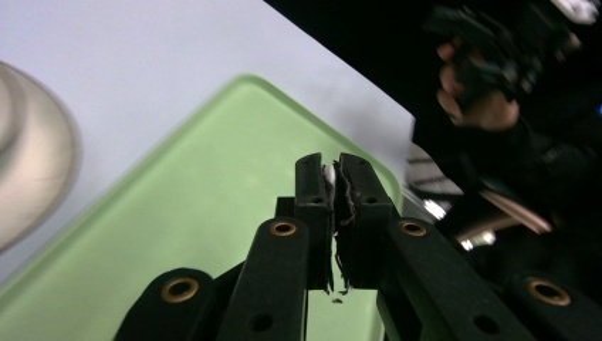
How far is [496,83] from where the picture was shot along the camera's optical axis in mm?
314

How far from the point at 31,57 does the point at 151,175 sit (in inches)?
6.16

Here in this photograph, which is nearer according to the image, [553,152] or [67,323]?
[67,323]

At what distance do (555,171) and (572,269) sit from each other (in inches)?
6.31

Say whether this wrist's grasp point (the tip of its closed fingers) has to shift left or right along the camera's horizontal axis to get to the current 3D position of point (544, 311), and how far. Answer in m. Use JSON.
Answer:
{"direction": "right", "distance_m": 0.031}

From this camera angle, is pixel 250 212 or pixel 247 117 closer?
pixel 250 212

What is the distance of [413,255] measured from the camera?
6.3 centimetres

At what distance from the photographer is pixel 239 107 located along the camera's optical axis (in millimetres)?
370

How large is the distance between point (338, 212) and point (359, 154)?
1.144 feet

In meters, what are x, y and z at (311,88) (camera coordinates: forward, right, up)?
(0.472, 0.016, 0.126)

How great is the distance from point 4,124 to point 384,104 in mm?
508

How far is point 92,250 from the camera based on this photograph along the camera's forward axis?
0.219 meters

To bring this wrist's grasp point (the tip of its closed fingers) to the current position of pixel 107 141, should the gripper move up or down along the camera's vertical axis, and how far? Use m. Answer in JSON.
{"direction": "up", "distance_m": 0.034}

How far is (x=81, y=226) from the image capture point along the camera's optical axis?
0.713 ft

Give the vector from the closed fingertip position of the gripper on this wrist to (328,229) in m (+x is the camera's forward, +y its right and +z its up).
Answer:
(-0.032, -0.002, -0.008)

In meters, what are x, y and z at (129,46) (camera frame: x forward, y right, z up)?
(0.343, -0.192, 0.140)

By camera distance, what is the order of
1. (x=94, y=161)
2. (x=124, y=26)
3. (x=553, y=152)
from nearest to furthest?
(x=94, y=161) < (x=124, y=26) < (x=553, y=152)

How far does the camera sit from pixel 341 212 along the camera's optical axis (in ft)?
0.299

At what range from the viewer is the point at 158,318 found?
4.9 centimetres

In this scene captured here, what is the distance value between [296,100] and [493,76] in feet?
0.786

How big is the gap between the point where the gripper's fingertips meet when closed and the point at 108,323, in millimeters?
187

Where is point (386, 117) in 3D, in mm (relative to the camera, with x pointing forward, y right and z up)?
(539, 150, 94)

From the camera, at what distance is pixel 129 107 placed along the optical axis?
30.1 centimetres

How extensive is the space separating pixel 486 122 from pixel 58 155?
46.3 cm

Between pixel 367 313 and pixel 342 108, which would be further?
pixel 342 108

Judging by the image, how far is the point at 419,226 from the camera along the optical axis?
0.242 ft

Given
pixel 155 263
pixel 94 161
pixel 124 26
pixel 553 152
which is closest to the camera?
pixel 155 263
